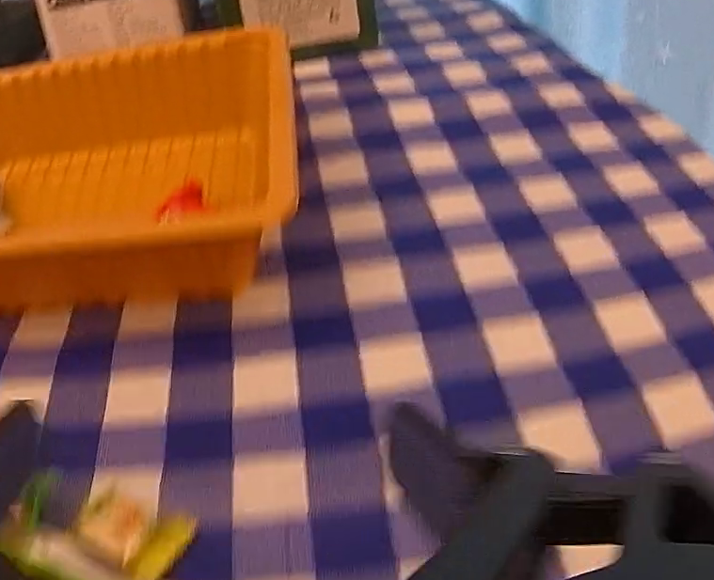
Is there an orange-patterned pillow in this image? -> nope
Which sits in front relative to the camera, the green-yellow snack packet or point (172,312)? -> the green-yellow snack packet
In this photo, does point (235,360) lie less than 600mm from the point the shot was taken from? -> yep
